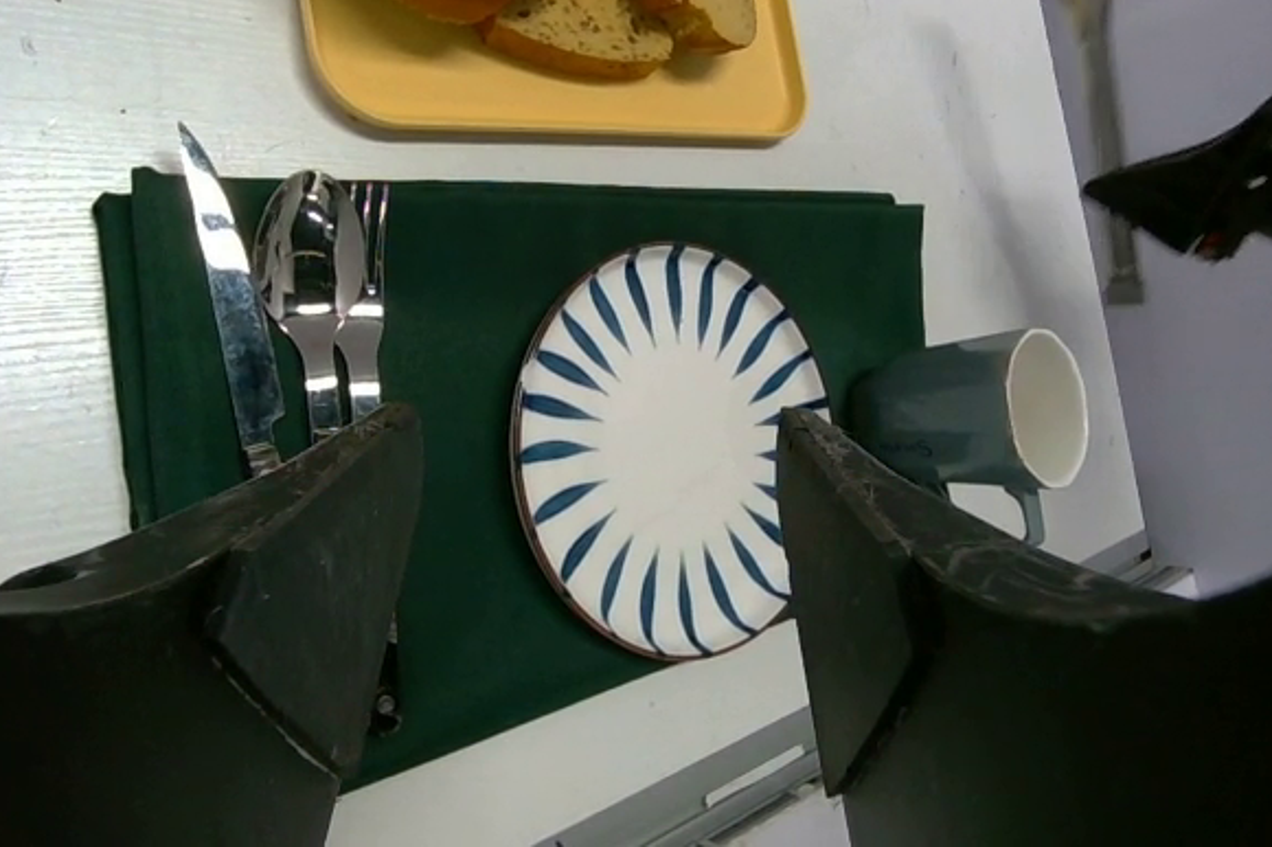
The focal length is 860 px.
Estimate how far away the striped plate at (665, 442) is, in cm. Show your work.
True span ≈ 19.9 cm
Opposite edges: (620, 643), (704, 248)
Span in the image = √((704 - 620)² + (643 - 248)²) = 404 px
Depth = focal length · true span / span in the image = 860 · 19.9 / 404 = 42.4 cm
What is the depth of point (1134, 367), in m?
0.80
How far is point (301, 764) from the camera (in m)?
0.10
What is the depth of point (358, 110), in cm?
36.1
